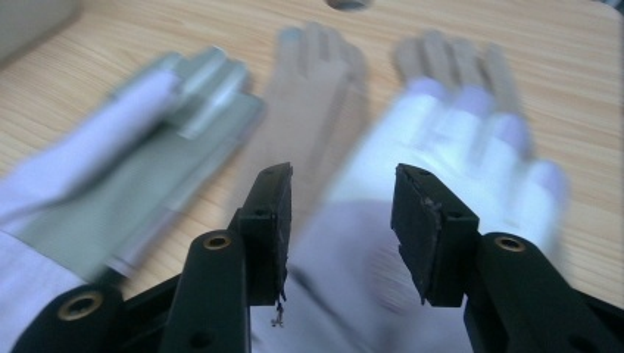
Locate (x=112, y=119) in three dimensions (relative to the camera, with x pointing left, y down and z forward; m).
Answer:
(0.116, -0.033, 0.185)

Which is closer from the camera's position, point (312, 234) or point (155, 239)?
point (312, 234)

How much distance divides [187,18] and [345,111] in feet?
0.667

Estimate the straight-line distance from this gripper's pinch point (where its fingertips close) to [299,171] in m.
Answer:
0.111

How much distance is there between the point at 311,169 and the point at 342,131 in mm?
41

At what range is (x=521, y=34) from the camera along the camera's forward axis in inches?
11.55

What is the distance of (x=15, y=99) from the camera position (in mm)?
272

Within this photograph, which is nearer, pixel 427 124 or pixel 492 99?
pixel 427 124

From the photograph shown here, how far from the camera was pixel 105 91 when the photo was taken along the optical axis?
27.2 centimetres

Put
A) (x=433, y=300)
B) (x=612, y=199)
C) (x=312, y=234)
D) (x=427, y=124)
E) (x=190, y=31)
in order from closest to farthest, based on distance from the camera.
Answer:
(x=433, y=300) → (x=312, y=234) → (x=427, y=124) → (x=612, y=199) → (x=190, y=31)

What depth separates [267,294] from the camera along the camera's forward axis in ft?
0.251

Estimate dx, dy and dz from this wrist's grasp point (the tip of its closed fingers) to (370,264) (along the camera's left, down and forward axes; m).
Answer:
(-0.017, 0.032, 0.027)

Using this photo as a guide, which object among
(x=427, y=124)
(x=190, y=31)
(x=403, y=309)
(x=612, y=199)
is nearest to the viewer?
(x=403, y=309)

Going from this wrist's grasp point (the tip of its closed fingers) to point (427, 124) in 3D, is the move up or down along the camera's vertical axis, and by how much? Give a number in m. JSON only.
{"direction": "up", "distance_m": 0.036}

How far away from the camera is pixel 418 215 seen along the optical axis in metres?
0.084

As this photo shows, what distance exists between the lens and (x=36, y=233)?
0.560 ft

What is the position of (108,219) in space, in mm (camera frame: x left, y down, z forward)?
(115, 25, 180)

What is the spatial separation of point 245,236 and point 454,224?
0.047 meters

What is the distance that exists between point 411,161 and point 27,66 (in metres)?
0.353

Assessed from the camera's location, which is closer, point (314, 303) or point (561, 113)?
point (314, 303)

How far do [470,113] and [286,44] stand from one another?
16.4 cm

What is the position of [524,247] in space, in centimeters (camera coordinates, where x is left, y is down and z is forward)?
(-4.5, 1.5, 6.7)

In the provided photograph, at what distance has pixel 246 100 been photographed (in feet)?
0.806

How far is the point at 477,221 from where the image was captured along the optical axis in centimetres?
7.1

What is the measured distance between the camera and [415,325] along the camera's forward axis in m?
0.135

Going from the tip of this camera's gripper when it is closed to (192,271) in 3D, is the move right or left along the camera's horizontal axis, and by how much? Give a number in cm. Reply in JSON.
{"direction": "left", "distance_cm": 3.1}

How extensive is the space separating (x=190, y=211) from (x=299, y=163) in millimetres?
79
